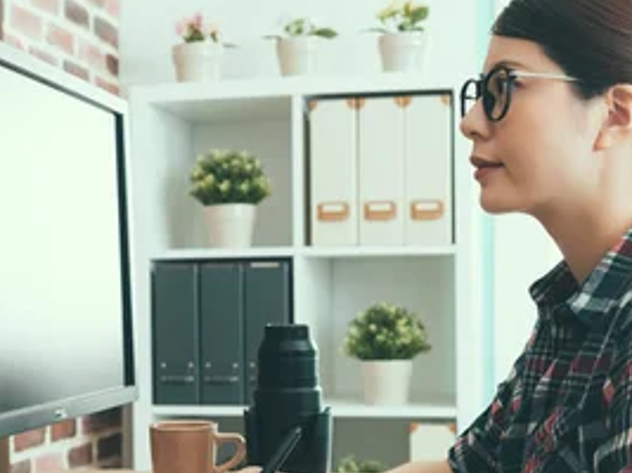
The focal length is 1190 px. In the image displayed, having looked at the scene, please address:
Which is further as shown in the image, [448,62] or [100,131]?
[448,62]

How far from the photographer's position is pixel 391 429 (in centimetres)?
299

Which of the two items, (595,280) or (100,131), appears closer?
(595,280)

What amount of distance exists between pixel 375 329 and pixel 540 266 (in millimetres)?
663

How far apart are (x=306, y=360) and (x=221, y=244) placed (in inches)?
54.9

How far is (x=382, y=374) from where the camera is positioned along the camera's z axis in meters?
2.75

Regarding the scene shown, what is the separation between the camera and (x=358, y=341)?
2777mm

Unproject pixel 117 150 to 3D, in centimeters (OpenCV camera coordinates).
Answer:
(-26, -11, 155)

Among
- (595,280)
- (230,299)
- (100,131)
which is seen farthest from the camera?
(230,299)

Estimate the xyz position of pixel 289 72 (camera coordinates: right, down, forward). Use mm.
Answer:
(-64, -396, 2914)

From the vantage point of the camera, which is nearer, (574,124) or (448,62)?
(574,124)

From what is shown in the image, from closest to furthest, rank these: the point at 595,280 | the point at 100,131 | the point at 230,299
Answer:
the point at 595,280
the point at 100,131
the point at 230,299

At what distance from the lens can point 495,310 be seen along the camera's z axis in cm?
320

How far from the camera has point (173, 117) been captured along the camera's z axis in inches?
119

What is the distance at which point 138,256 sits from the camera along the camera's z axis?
2.80 m

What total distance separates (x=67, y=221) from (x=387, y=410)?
4.96 feet

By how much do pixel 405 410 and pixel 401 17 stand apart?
3.11ft

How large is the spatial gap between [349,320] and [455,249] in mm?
420

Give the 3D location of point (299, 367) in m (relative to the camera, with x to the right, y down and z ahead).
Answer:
(-0.02, 0.16, 1.46)

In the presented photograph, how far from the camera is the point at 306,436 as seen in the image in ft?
4.92

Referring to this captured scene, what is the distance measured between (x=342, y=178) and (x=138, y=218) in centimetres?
50

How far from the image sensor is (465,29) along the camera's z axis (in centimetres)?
305

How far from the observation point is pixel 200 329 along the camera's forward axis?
2.74 metres
